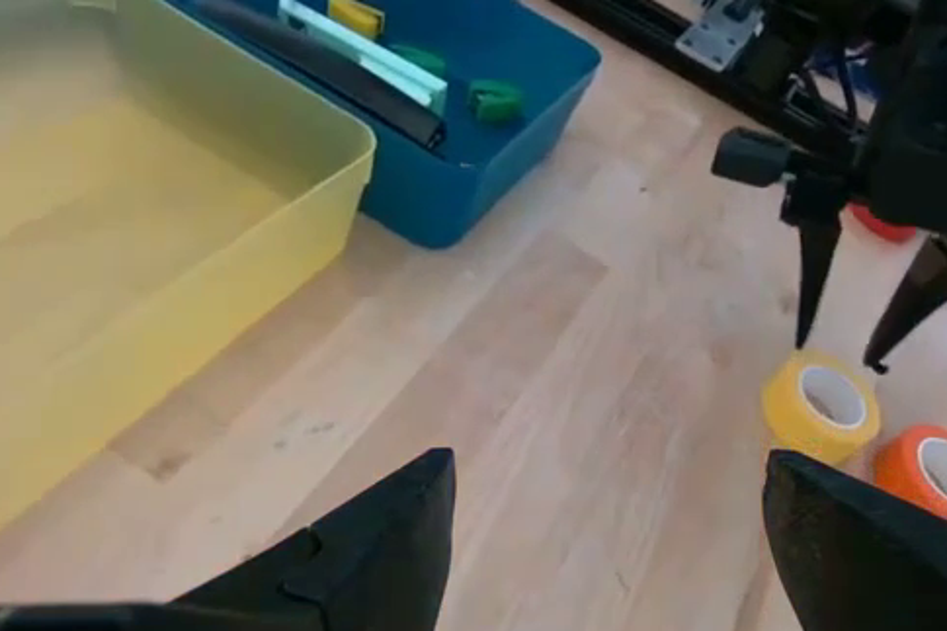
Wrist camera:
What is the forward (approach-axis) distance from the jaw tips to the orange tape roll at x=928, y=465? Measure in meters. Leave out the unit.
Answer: 0.224
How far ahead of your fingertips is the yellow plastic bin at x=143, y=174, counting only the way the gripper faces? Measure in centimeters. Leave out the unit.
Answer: 24.3
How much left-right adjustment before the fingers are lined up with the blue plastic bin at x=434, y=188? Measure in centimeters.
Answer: left: 6.8
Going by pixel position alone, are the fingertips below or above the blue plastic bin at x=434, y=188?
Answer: below
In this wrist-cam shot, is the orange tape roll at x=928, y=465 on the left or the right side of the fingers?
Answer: right
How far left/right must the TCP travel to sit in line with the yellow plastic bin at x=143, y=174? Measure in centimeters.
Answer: left: 22.1
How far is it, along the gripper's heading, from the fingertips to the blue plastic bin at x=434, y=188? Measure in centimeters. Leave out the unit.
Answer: 23.6
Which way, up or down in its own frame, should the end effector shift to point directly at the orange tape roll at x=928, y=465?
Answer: down
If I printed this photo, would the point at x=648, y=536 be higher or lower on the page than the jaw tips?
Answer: lower
